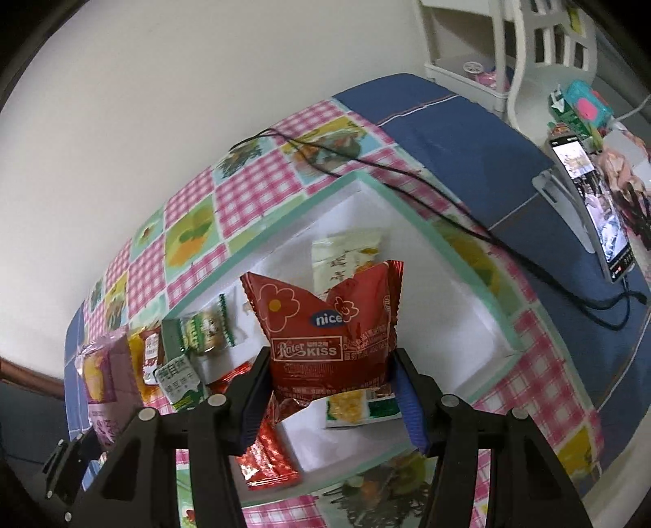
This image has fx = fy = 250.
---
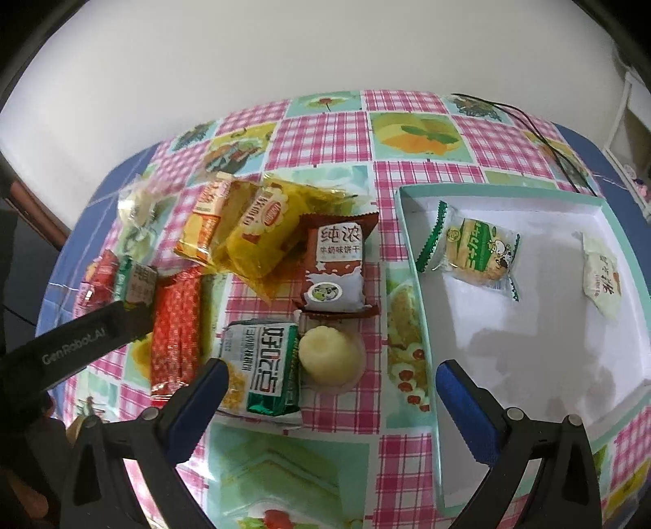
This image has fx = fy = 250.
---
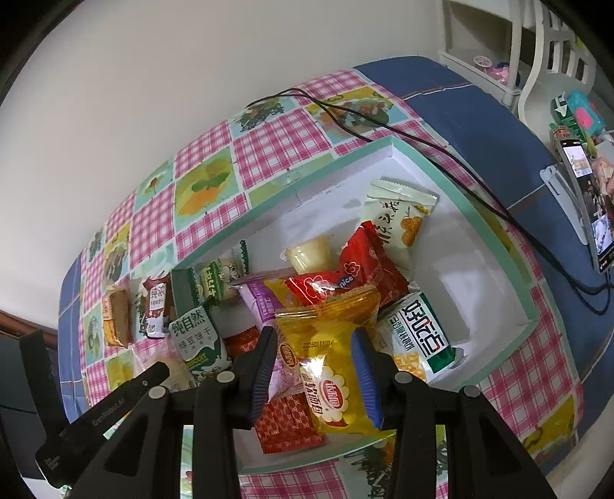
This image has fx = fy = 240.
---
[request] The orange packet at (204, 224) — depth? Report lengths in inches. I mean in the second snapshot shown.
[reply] approx. 7.7 inches
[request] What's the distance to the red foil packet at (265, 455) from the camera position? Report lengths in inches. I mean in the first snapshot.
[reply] approx. 7.1 inches
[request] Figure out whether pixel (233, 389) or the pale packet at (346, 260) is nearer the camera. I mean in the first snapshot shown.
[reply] pixel (233, 389)
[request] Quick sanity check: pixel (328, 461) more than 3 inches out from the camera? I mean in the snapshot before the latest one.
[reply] yes
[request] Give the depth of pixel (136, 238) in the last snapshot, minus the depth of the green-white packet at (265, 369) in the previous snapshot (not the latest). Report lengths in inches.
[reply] 7.4 inches
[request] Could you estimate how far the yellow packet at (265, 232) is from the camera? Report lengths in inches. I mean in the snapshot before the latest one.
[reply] approx. 6.4 inches
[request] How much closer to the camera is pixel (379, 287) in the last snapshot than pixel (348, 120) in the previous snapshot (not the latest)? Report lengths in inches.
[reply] 4.9 inches
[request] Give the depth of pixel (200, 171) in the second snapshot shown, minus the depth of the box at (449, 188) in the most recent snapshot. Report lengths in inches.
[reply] 4.2 inches
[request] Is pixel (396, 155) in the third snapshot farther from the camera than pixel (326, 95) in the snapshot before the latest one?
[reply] no
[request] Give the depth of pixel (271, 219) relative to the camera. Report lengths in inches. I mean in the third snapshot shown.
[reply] approx. 9.7 inches
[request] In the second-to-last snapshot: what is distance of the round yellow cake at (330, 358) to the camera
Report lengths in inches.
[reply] approx. 5.1 inches
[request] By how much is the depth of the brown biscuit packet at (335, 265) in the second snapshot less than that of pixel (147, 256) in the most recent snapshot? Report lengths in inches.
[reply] 5.5 inches
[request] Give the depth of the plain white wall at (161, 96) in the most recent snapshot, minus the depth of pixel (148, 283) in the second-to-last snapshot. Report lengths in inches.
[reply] 2.9 inches
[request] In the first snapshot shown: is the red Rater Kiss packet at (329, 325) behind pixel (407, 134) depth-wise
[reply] no
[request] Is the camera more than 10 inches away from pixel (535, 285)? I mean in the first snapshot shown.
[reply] no
